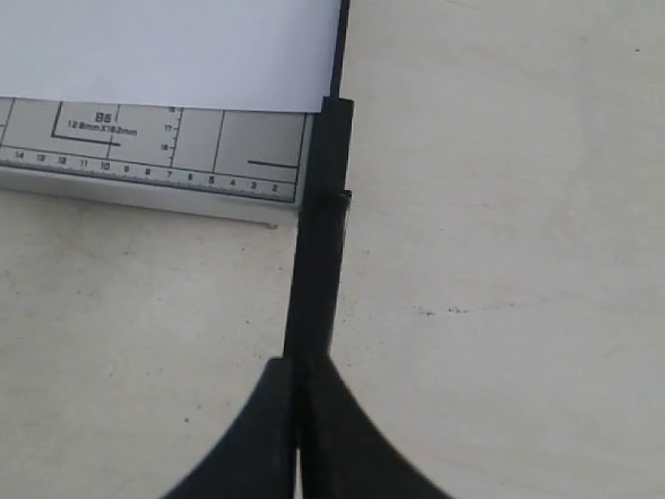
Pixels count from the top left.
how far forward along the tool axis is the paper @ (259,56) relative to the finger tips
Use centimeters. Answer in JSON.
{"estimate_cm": 20.0}
